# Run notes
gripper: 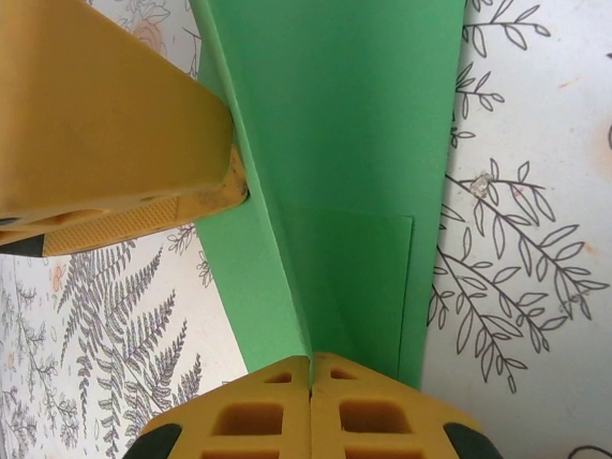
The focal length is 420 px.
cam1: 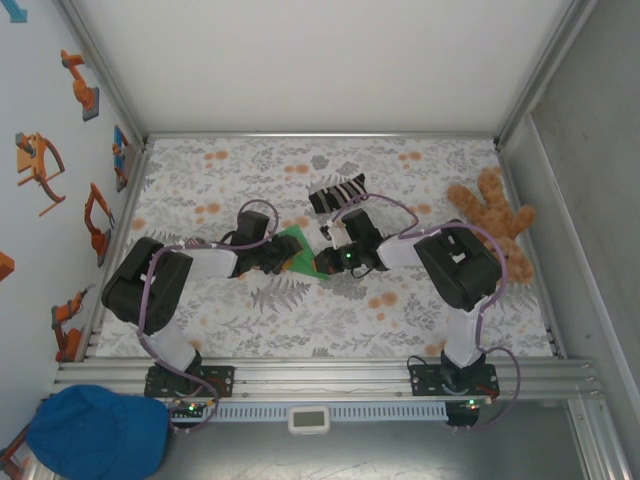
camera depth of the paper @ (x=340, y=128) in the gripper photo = 10.1 cm
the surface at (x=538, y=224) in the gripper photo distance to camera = 7.1 cm
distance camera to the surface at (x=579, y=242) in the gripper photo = 6.7 cm
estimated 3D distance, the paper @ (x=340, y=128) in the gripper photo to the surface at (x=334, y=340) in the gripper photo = 5.0 cm
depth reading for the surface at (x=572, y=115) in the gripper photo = 6.9 cm
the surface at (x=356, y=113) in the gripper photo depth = 9.7 cm
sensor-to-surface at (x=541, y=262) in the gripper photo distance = 7.1 cm
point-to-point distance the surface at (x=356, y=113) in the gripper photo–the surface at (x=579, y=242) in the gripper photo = 5.3 cm
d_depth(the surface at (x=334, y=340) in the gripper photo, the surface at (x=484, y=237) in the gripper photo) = 2.1 cm
